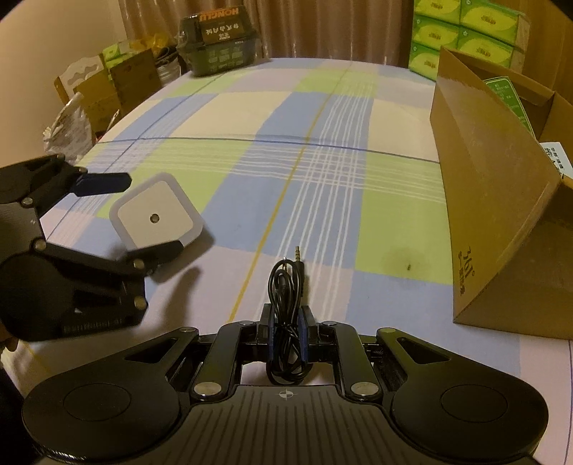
For this image, determine the depth of the surface at (111, 326). Round it. Reply in plain English.
From where the picture was taken, the surface at (111, 326) is about 11 centimetres away.

How far does the surface at (260, 158) sit from the surface at (263, 36)? Round it. Reply in plain English.
The distance of the surface at (263, 36) from the surface at (260, 158) is about 132 centimetres.

Does the camera see the surface at (263, 350) at a greater distance than the surface at (270, 238)? Answer yes or no.
No.

Find the depth of the surface at (260, 158). Round it. Reply in plain English.
The surface at (260, 158) has a depth from the camera of 29 centimetres.

I'd like the distance from the camera to the surface at (263, 36). Round it. Reply in plain English.
The camera's distance to the surface at (263, 36) comes out to 111 centimetres.

What's the distance to the surface at (178, 73) from the camera position? Round it. Reply in plain English.
The image puts the surface at (178, 73) at a depth of 120 centimetres.

